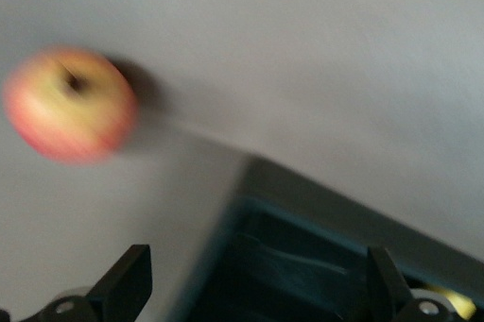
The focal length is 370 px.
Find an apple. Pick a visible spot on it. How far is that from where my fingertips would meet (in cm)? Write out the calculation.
Where the fingertips would meet: at (258, 266), depth ~ 16.4 cm
Apple: at (69, 104), depth ~ 22.2 cm
Ahead = object depth - fingertip depth = 22.2 - 16.4 = 5.8 cm
Right of the fingertips ~ -12.0 cm
Down from the fingertips ~ -7.7 cm
Distance = sqrt(ahead**2 + right**2 + down**2) = sqrt(5.8**2 + (-12.0)**2 + (-7.7)**2) = 15.4 cm
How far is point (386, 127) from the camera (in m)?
0.309
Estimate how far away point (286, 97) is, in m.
0.299
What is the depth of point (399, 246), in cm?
28.3
